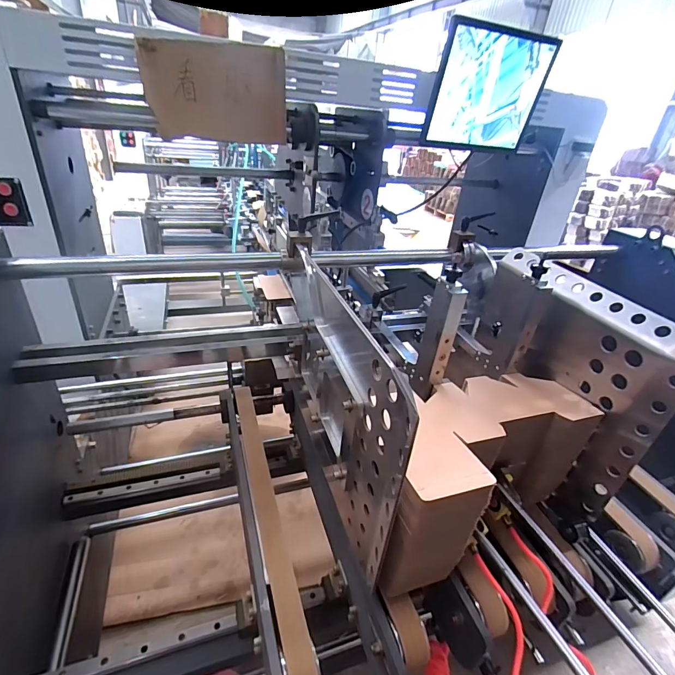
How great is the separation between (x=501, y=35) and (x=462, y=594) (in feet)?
3.854

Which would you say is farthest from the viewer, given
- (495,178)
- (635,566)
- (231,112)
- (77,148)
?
(495,178)

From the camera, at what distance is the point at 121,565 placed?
1.292m

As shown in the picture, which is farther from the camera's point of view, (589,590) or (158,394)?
(158,394)

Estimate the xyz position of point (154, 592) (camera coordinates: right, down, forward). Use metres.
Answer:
(-0.580, 0.807, 1.226)

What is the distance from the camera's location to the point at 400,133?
1124 mm

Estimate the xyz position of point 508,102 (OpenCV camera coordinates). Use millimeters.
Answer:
(450, -619, 1015)

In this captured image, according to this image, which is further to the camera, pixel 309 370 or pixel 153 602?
pixel 153 602

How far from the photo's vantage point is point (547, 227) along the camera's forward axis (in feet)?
4.278

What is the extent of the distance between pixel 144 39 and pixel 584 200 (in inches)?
98.40

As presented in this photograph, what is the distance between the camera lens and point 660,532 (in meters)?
0.750

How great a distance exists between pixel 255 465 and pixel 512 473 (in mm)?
498

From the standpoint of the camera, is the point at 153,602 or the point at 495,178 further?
the point at 495,178

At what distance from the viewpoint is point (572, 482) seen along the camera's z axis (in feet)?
2.352

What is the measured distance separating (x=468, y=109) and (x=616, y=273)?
582 millimetres

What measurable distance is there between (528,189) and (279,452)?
1.162m

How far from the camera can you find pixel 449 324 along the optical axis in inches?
25.73

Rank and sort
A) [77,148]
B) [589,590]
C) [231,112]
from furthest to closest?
1. [77,148]
2. [231,112]
3. [589,590]

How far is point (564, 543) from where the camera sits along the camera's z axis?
0.697 metres

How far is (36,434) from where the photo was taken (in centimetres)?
79.4

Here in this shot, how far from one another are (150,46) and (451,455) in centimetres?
102.0

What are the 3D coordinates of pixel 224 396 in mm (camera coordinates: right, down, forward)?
(-296, 155, 1009)

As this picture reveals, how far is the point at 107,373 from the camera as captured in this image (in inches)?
51.29
